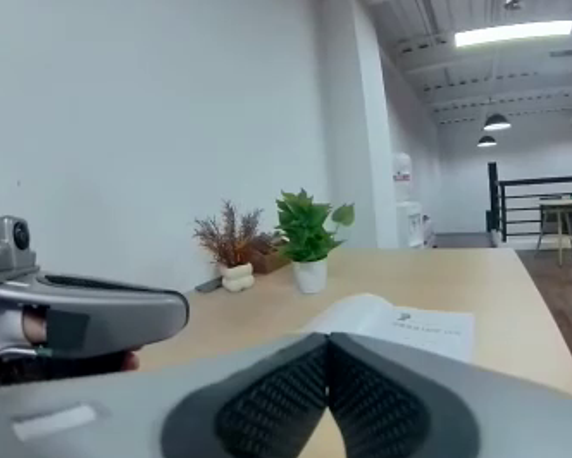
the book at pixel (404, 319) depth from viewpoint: 0.48m
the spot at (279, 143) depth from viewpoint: 1.28m
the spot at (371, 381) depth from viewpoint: 0.08m
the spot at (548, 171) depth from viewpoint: 3.38m
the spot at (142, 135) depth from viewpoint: 0.76m
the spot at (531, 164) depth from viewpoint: 3.62m
